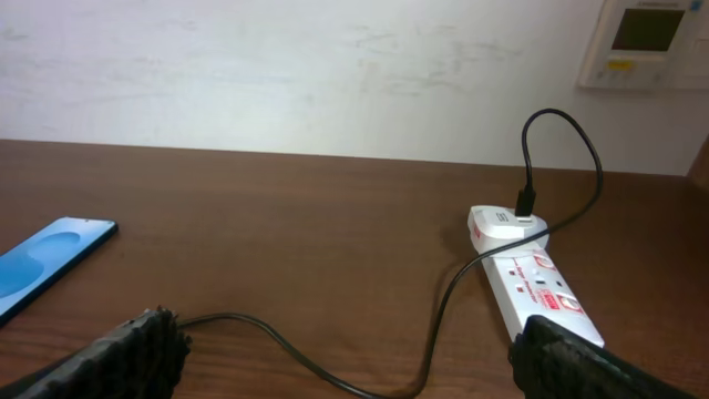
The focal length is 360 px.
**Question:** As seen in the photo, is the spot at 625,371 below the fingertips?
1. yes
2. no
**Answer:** 1

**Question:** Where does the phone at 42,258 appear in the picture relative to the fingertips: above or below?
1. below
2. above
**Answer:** 2

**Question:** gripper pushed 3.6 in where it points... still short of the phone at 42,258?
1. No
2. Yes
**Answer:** 2

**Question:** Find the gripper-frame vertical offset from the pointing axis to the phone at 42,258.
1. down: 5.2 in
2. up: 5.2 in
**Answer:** 1

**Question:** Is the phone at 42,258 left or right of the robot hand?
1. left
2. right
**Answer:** 1

